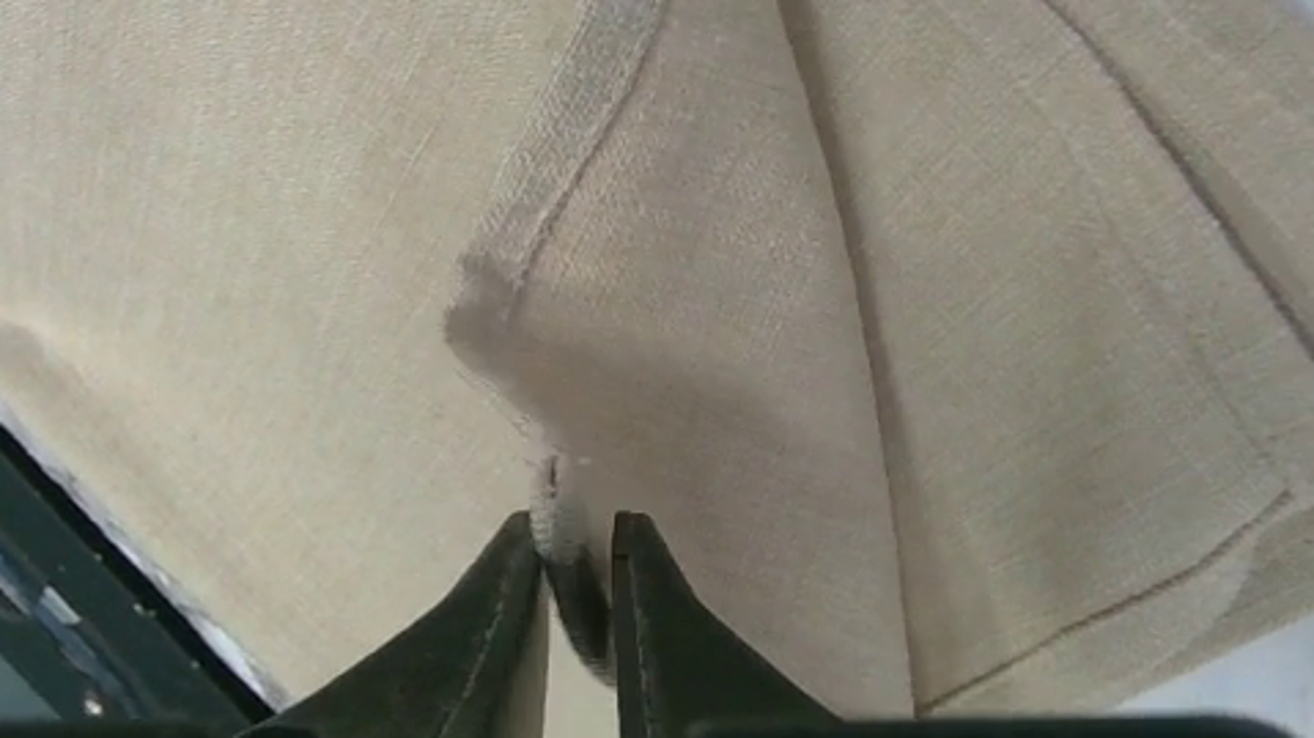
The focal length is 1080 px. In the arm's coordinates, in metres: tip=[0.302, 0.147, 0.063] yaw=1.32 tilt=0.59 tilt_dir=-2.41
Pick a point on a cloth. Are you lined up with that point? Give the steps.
Cloth: pixel (722, 116)
Where the gripper would land: (580, 537)
Gap right in the picture ≈ 0.005 m
Gap up in the picture ≈ 0.051 m
Picture right, in the arm's axes = (cos(yaw), sin(yaw)) = (cos(1.32), sin(1.32)) = (0.248, 0.969)
Picture up, in the arm's axes = (-sin(yaw), cos(yaw)) = (-0.969, 0.248)
Move = gap right * picture right + gap up * picture up = 0.005 * (0.248, 0.969) + 0.051 * (-0.969, 0.248) = (-0.048, 0.017) m
New position = tip + move = (0.302, 0.147) + (-0.048, 0.017) = (0.254, 0.164) m
Length of the move = sqrt((-0.048)^2 + 0.017^2) = 0.051 m
Lined up (within 0.02 m)? 0.051 >= 0.02, so no
